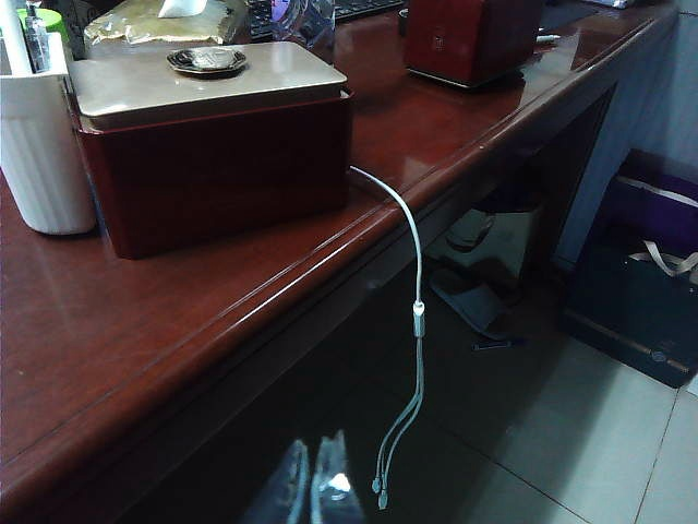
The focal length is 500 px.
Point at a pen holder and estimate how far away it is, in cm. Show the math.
Pixel: (39, 153)
Opposite edges: (25, 76), (55, 233)
Span in the image = √((55 - 25)² + (233 - 76)²) = 160 px
Actual span ≈ 9.6 cm
Distance = focal length × actual span / span in the image = 500 × 9.6 / 160 = 30.0 cm
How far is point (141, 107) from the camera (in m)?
0.258
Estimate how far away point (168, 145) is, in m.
0.272
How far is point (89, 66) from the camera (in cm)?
29.7
